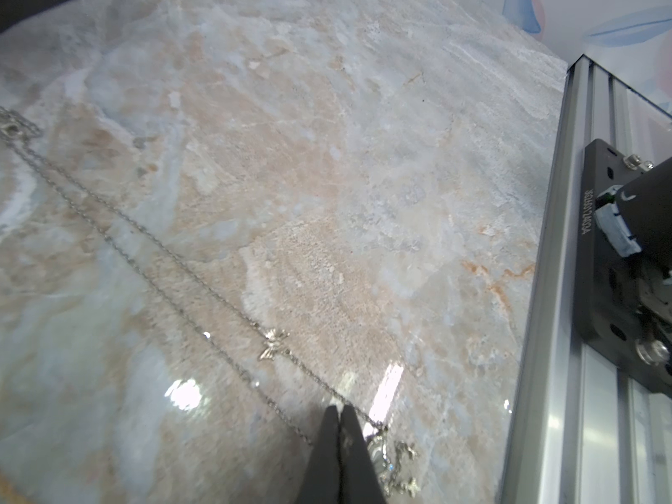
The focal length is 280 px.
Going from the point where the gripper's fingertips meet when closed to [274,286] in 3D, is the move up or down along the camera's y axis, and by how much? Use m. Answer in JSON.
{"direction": "up", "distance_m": 0.039}

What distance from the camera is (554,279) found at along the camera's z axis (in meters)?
0.165

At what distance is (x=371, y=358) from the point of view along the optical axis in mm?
114

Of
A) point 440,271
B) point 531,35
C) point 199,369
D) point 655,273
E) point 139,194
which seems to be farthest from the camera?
point 531,35

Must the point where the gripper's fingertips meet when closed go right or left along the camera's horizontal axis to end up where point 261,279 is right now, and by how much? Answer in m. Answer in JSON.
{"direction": "left", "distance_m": 0.032}

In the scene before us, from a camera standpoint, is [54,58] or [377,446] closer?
[377,446]

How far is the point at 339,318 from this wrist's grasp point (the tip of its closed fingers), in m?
0.034

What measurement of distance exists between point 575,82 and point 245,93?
37.3 cm

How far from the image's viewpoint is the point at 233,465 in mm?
86

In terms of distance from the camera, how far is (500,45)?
0.973 feet

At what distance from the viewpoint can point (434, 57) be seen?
0.242m

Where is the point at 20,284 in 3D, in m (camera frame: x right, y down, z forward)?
(-0.101, 0.010, 0.092)

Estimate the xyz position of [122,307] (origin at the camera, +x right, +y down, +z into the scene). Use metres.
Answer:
(-0.073, 0.018, 0.097)

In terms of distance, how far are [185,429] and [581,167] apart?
0.310 meters

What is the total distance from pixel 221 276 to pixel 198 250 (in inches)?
0.54

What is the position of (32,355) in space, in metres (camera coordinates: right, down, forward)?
(-0.091, 0.029, 0.085)

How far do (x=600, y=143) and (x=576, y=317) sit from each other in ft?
0.591

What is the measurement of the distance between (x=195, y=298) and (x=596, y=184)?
0.896 ft

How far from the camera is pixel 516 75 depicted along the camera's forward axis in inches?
10.88

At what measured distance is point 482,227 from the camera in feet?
0.548

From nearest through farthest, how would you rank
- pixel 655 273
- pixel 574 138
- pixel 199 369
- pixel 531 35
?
pixel 199 369, pixel 655 273, pixel 574 138, pixel 531 35

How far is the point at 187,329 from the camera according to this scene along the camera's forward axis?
10.0 cm

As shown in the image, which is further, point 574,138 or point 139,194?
point 574,138

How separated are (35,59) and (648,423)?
1.096 feet

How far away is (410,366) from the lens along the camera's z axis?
11.6 cm

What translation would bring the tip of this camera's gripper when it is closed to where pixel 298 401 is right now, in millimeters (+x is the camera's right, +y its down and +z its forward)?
(-15, -2, 5)

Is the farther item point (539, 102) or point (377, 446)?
point (539, 102)
